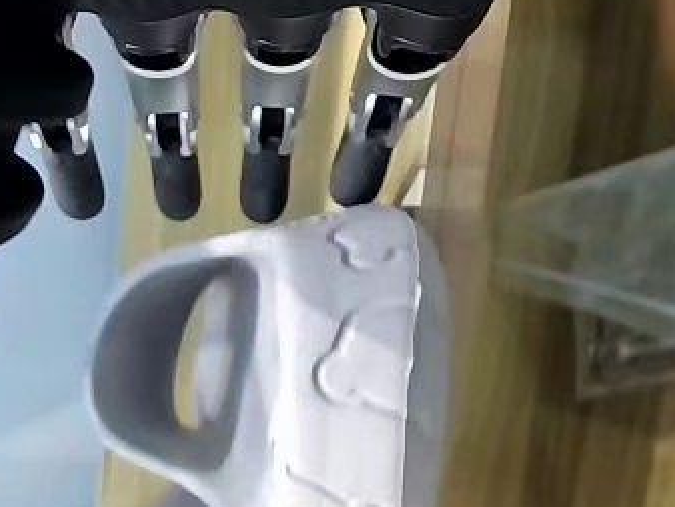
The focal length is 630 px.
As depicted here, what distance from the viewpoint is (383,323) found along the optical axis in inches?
4.42

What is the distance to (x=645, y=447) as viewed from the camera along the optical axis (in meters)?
0.32

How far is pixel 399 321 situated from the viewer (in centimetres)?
11.2

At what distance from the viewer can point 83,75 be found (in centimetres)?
6.4

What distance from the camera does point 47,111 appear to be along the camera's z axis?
60 millimetres

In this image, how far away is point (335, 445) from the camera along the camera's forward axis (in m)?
0.12

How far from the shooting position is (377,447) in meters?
0.12

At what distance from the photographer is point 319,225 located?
0.396 feet

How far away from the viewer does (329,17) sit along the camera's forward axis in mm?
109
